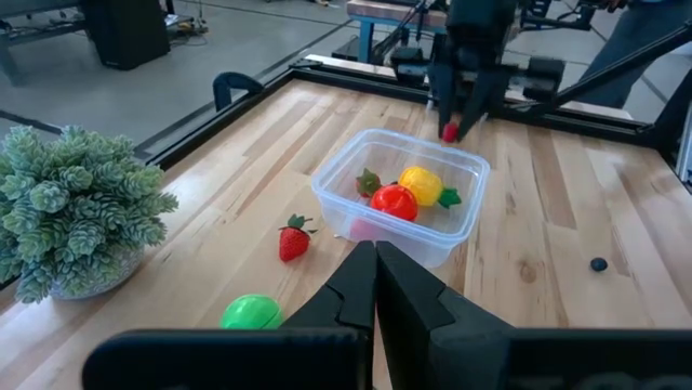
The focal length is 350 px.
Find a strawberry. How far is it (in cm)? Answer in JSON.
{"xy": [294, 239], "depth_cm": 36.5}
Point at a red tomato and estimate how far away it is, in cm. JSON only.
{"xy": [393, 200], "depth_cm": 38.8}
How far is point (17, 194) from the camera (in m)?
0.241
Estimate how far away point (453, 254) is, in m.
0.392
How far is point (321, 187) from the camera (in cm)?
37.2
